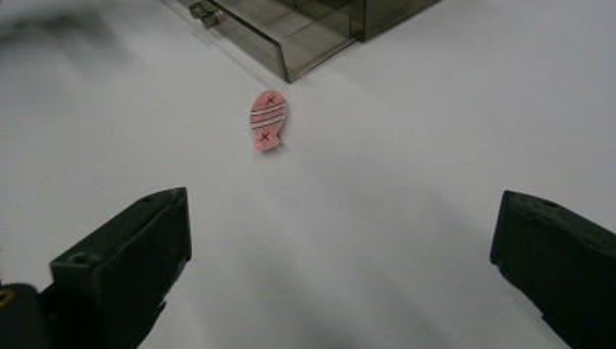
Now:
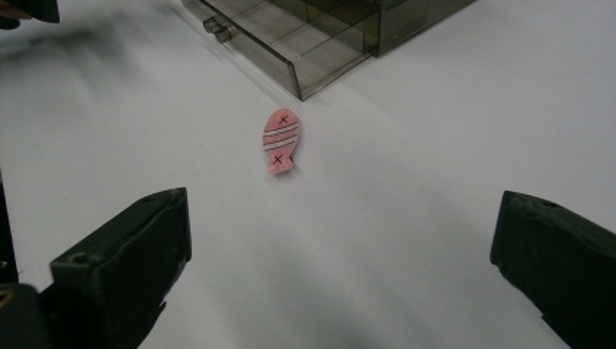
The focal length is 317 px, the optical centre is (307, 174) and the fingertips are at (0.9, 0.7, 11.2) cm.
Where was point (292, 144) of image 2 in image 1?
[280, 122]
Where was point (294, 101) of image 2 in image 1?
[281, 83]
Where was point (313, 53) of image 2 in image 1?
[299, 36]
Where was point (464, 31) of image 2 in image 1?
[447, 18]
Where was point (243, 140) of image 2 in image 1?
[230, 120]
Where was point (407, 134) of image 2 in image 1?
[394, 114]
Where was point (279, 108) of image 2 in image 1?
[266, 90]
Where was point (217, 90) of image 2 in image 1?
[204, 74]
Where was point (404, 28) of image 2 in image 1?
[389, 14]
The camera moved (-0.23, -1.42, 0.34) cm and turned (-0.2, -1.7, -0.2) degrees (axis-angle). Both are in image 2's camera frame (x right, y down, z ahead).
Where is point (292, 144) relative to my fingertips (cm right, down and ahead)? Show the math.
Match in image 1: (280, 122)
Lens distortion: small
Without the rotation = (280, 122) rotated by (0.2, 1.7, 0.2) degrees = (290, 121)
Disparity in y = 121 - 144 = -23 px
Pixels from centre = 121 - 174 = -53 px
Depth = (focal length * move down - pixels from centre * move ahead) / disparity = (317 * (-1.42) - (-53) * 0.34) / (-23) = (-450.14 - (-18.02)) / (-23) = -432.12 / (-23) = 18.8 cm
Right of the camera = (x - centre x) * depth / focal length = (292 - 307) * 18.8 / 317 = -0.9 cm
Down from the camera = (y - centre y) * depth / focal length = (144 - 174) * 18.8 / 317 = -1.8 cm
From the fingertips = (right, down, depth) - fingertips = (-0.9, -1.8, 18.8) - (0.9, 0.7, 11.2) = (-1.8, -2.5, 7.6) cm
Would closing now pinch that exact spot? no
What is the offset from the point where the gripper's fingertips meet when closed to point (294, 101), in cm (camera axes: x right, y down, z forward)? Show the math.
Match in image 1: (281, 83)
Lens distortion: small
Without the rotation = (281, 83) rotated by (0.2, 1.7, 0.2) degrees = (291, 82)
Disparity in y = 82 - 101 = -19 px
Pixels from centre = 82 - 174 = -92 px
Depth = (focal length * move down - pixels from centre * move ahead) / disparity = (317 * (-1.42) - (-92) * 0.34) / (-19) = (-450.14 - (-31.28)) / (-19) = -418.86 / (-19) = 22.0 cm
Right of the camera = (x - centre x) * depth / focal length = (294 - 307) * 22.0 / 317 = -0.9 cm
Down from the camera = (y - centre y) * depth / focal length = (101 - 174) * 22.0 / 317 = -5.1 cm
From the fingertips = (right, down, depth) - fingertips = (-0.9, -5.1, 22.0) - (0.9, 0.7, 11.2) = (-1.8, -5.8, 10.8) cm
Would closing now pinch that exact spot? no
